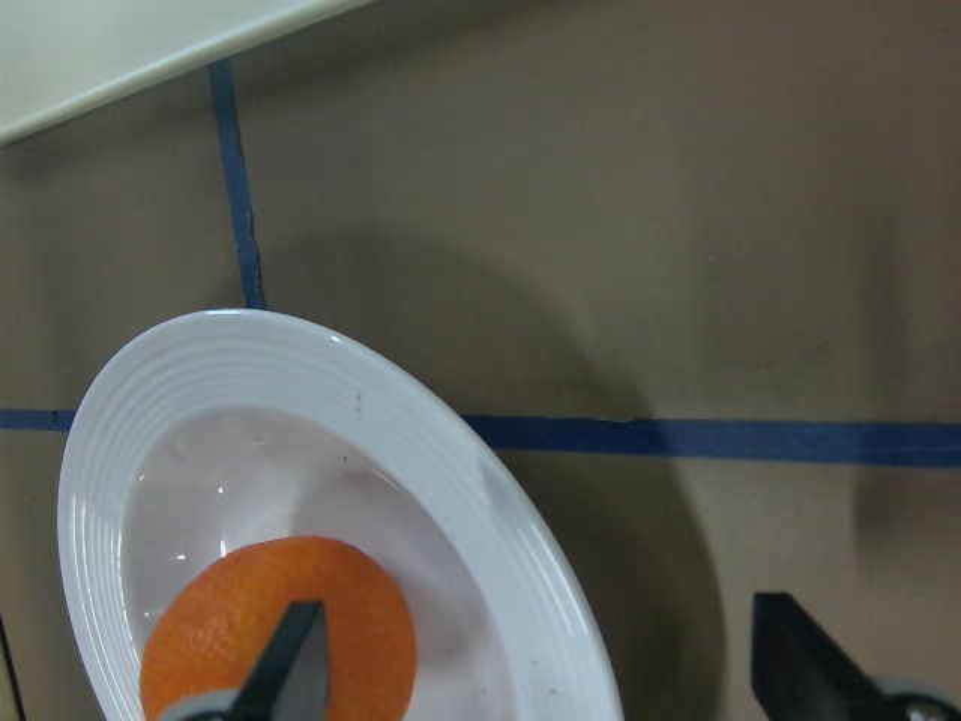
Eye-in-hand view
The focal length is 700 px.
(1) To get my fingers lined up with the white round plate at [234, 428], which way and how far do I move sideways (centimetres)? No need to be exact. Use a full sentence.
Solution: Taken left-right from the claw, the white round plate at [234, 428] is located 9 centimetres to the left.
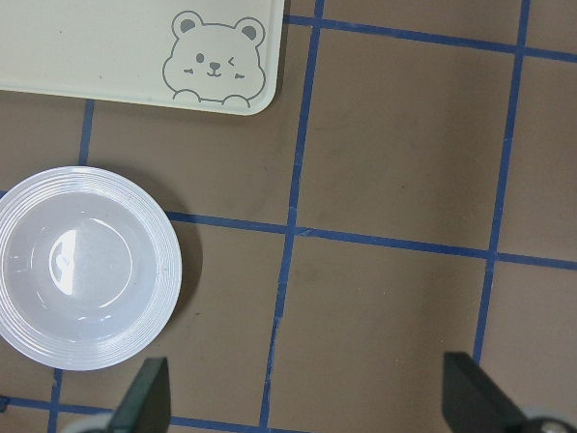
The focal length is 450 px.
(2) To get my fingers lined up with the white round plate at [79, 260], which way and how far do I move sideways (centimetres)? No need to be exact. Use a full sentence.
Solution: Taken left-right from the claw, the white round plate at [79, 260] is located 23 centimetres to the left.
